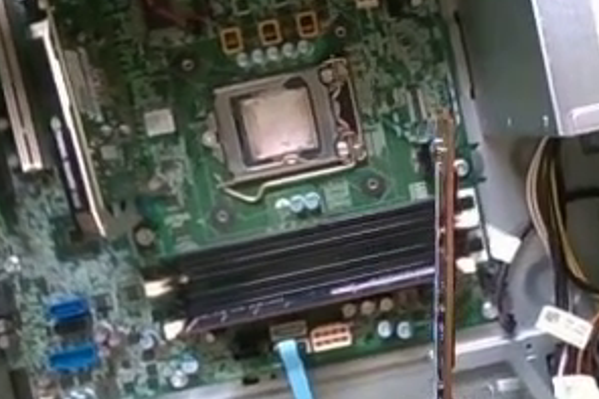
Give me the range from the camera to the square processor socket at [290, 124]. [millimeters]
385 mm
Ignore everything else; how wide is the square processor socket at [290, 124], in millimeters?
47 mm
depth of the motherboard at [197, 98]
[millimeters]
388 mm
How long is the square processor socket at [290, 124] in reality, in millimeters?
67 mm
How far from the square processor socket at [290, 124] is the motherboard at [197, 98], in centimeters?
4.8 cm
